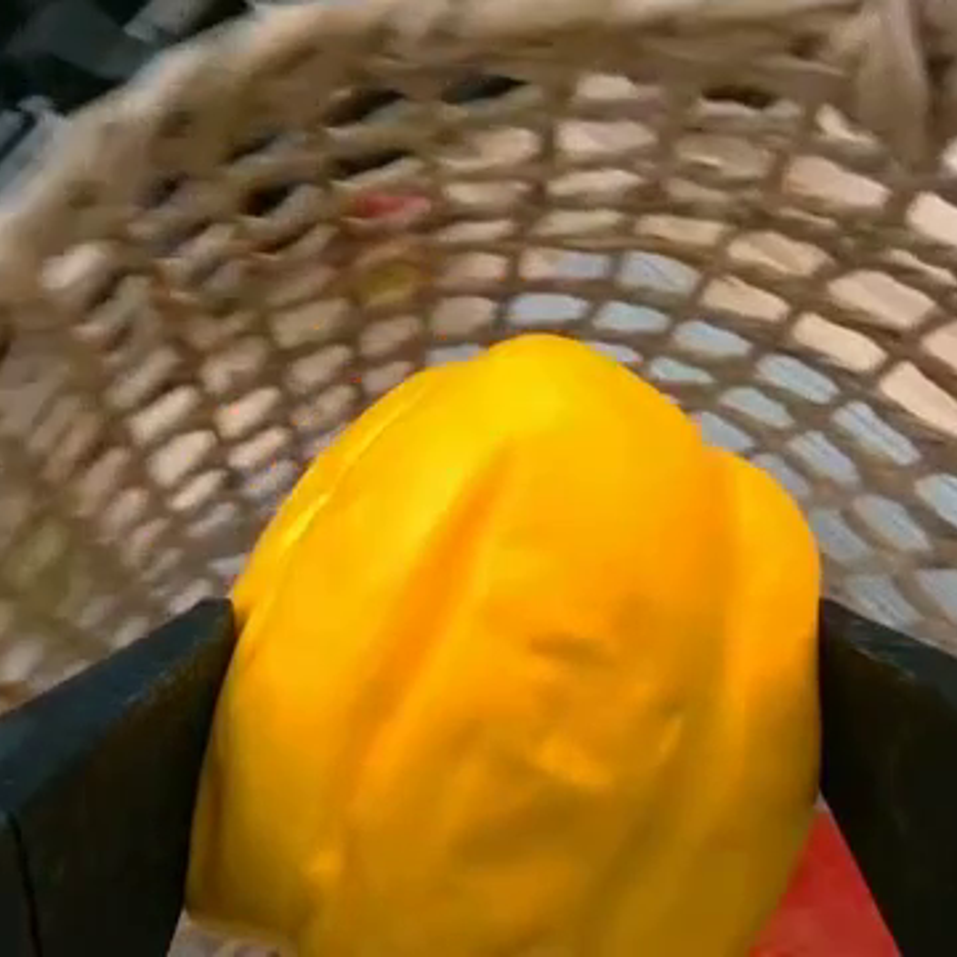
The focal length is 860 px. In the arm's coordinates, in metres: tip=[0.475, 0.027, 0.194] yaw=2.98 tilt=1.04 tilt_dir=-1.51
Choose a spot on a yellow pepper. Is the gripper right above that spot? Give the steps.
Yellow pepper: at (514, 761)
Where the gripper would land: (524, 629)
Error right in the picture ≈ 0.003 m
Error up in the picture ≈ -0.023 m
Picture right, in the arm's axes = (cos(yaw), sin(yaw)) = (cos(2.98), sin(2.98)) = (-0.987, 0.161)
Picture up, in the arm's axes = (-sin(yaw), cos(yaw)) = (-0.161, -0.987)
Move = error right × picture right + error up × picture up = 0.003 × (-0.987, 0.161) + (-0.023) × (-0.161, -0.987) = (0.001, 0.023) m
Goal = tip + move = (0.475, 0.027) + (0.001, 0.023) = (0.476, 0.050) m
Length of the move = √(0.001² + 0.023²) = 0.023 m
Lined up (within 0.02 m)? 0.023 ≥ 0.02, so no
